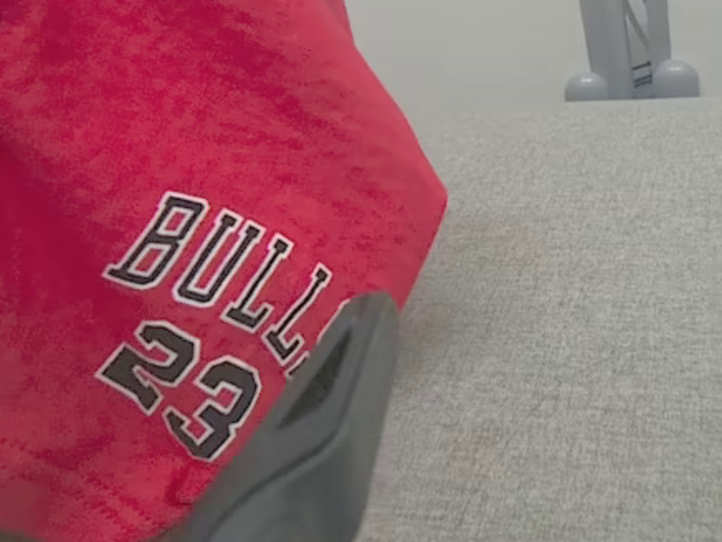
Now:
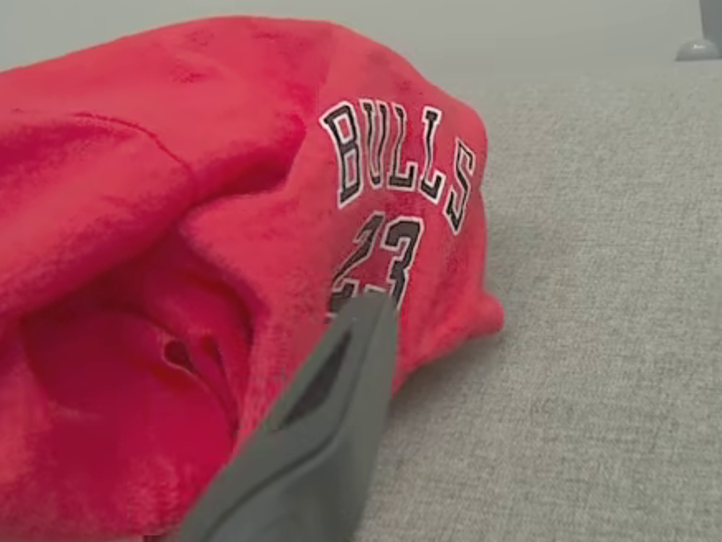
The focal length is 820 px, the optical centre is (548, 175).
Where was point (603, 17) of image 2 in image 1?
[491, 47]
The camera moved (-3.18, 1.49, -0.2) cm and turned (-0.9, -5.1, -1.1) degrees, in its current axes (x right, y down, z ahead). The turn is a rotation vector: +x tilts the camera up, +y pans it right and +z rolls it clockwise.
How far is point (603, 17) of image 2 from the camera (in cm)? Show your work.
Match in image 1: (491, 47)
Lens distortion: small
Without the rotation = (491, 47) rotated by (0.9, 5.1, 1.1) degrees = (567, 34)
Shift in x = 567 - 603 = -36 px
Pixels from centre = 567 - 548 = 19 px
Depth = (focal length * move right - pixels from centre * move ahead) / shift = (820 * (-3.18) - 19 * (-0.2)) / (-36) = (-2607.6 - (-3.8)) / (-36) = -2603.8 / (-36) = 72.3 cm
